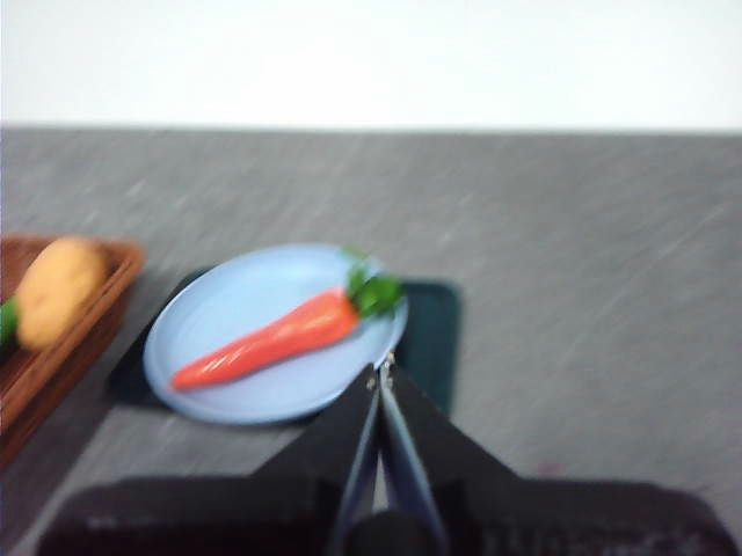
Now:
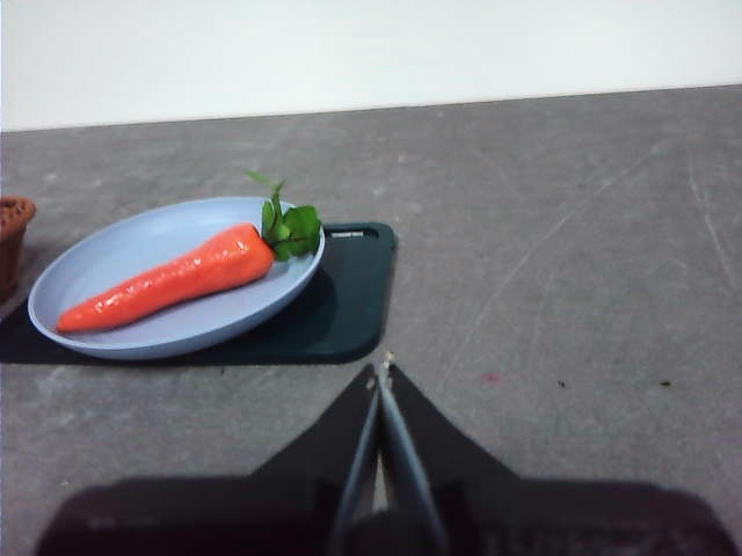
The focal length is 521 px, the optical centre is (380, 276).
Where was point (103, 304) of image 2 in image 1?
[209, 367]
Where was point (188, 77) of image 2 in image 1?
[260, 89]
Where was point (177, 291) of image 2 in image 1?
[274, 353]
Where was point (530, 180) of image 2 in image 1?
[591, 238]
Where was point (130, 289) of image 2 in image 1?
[232, 354]
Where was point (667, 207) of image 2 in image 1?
[724, 288]
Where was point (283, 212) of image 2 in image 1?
[366, 280]
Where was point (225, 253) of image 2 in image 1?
[314, 321]
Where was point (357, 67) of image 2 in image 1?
[424, 91]
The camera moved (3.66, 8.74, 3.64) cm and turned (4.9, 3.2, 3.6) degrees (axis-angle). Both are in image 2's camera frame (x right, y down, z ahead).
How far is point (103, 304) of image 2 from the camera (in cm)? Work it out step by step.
Same point in image 1: (209, 367)
Lens distortion: small
Without the rotation = (209, 367) rotated by (-4.9, -3.2, -3.6) degrees = (180, 428)
Parallax in y = 428 - 304 = 124 px
Pixels from centre = 428 - 276 = 152 px
Depth = (focal length * move down - pixels from centre * move ahead) / parallax = (521 * 8.74 - 152 * 3.64) / 124 = (4553.54 - 553.28) / 124 = 4000.26 / 124 = 32.3 cm
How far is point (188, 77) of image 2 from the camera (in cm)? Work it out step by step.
Same point in image 1: (260, 89)
Lens distortion: small
Without the rotation = (260, 89) rotated by (-4.9, -3.2, -3.6) degrees = (222, 144)
Parallax in y = 144 - 77 = 67 px
Pixels from centre = 144 - 276 = -132 px
Depth = (focal length * move down - pixels from centre * move ahead) / parallax = (521 * 8.74 - (-132) * 3.64) / 67 = (4553.54 - (-480.48)) / 67 = 5034.02 / 67 = 75.1 cm
